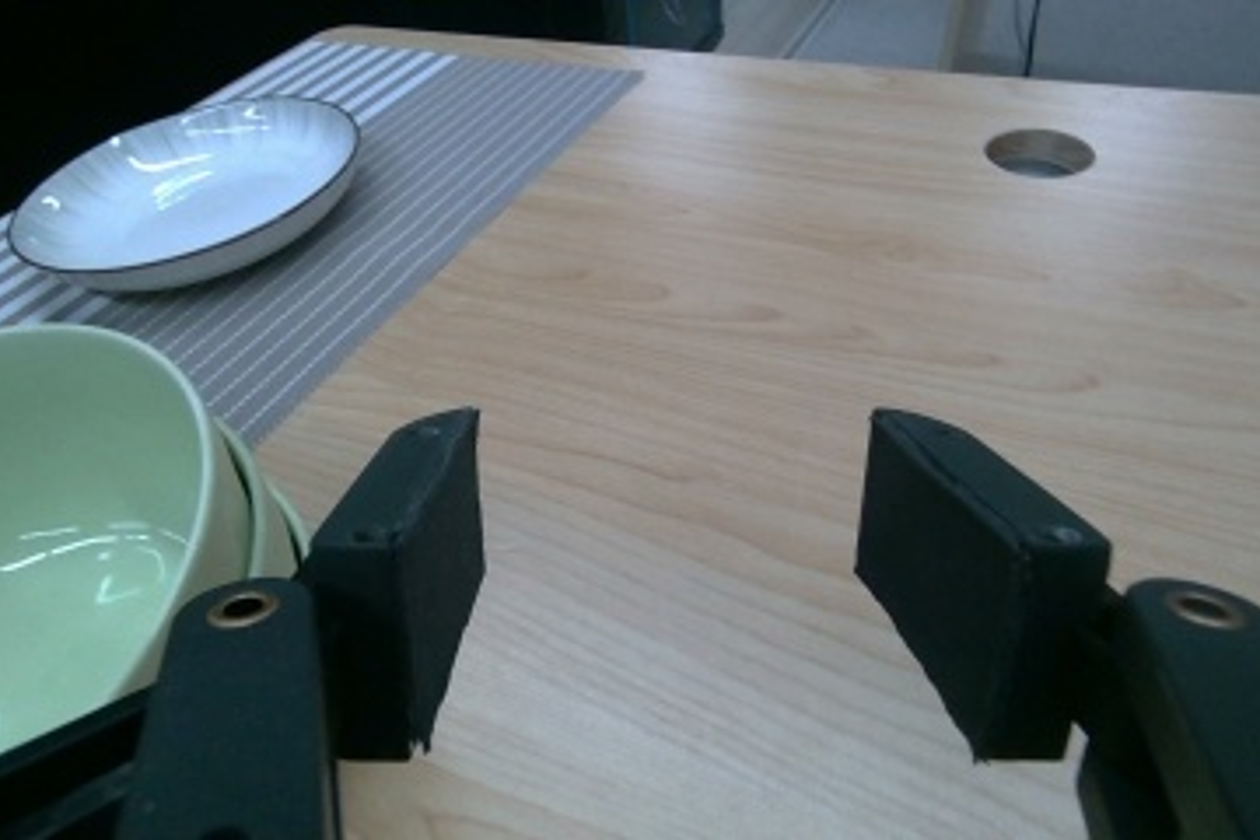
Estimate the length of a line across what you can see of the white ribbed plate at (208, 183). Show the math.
Real size ≈ 17.3 cm
Edges: (17, 255), (359, 141)
Apparent size = sqrt((359 - 17)^2 + (255 - 141)^2) = 360 px
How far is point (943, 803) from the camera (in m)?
0.186
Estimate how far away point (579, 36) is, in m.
1.454
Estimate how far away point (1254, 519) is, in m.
0.228
